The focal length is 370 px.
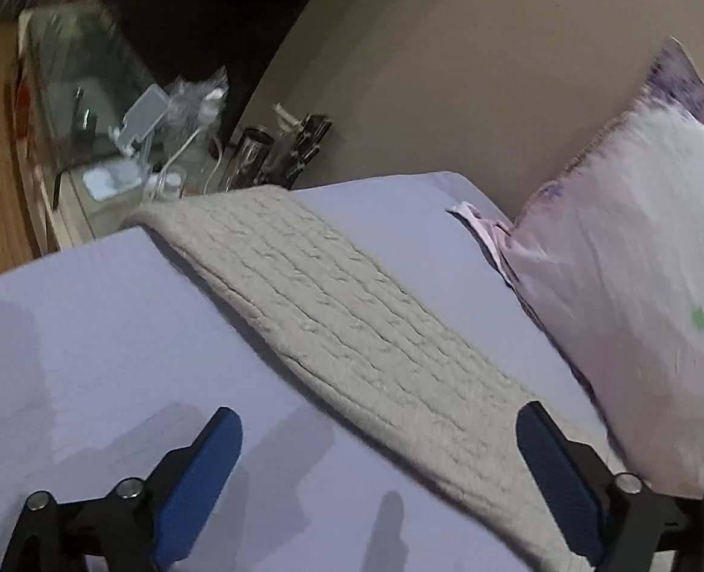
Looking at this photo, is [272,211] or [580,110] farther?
[580,110]

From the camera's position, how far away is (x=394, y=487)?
0.436ft

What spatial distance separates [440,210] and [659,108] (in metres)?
0.295

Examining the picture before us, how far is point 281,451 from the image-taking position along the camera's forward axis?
4.70 inches

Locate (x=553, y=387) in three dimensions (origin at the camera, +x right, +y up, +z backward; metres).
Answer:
(0.160, -0.079, -0.258)

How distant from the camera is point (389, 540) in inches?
4.53

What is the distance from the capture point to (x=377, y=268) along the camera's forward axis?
0.213 m

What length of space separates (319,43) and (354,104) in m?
0.160

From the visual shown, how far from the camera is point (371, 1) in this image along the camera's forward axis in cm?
51.1

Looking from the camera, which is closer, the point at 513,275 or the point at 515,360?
the point at 515,360

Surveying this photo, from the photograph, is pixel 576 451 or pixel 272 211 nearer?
pixel 576 451

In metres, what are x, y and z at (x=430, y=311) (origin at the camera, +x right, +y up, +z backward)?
(0.046, -0.015, -0.216)

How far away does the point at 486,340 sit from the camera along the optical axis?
242 mm

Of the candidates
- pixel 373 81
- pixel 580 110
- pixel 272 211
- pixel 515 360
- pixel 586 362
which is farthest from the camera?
pixel 373 81

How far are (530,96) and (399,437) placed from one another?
0.500m

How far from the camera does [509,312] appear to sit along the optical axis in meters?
0.293

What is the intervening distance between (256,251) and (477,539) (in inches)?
6.58

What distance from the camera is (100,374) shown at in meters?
0.099

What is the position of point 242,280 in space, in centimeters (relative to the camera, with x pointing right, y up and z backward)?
(-4.5, 0.3, -14.9)

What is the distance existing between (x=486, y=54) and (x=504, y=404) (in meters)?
0.500

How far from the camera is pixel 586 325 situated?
293 millimetres

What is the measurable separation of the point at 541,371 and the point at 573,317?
0.077 metres

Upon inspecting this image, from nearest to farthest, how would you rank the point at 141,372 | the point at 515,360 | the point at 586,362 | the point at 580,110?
the point at 141,372
the point at 515,360
the point at 586,362
the point at 580,110
